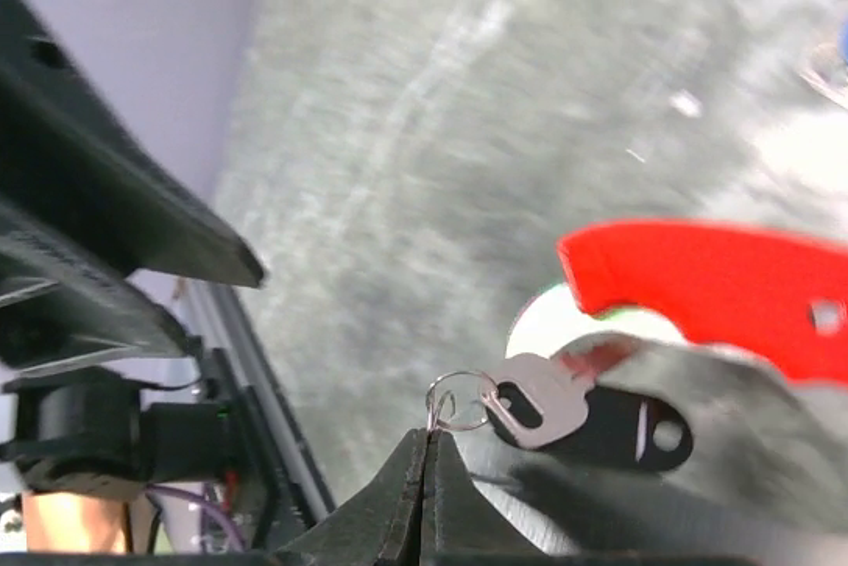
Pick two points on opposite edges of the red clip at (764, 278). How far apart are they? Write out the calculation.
Physical size ≈ 2.5 cm
Opposite edges: (743, 347), (779, 234)
Size in the image = √((779 - 743)² + (347 - 234)²) = 119 px
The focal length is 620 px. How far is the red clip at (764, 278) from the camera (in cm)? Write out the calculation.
Distance = focal length · physical size / size in the image = 620 · 2.5 / 119 = 13.0 cm
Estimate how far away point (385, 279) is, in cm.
33.0
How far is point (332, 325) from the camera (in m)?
0.38
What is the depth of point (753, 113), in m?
0.17
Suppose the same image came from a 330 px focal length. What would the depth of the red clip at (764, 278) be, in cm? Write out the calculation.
Distance = focal length · physical size / size in the image = 330 · 2.5 / 119 = 6.9 cm
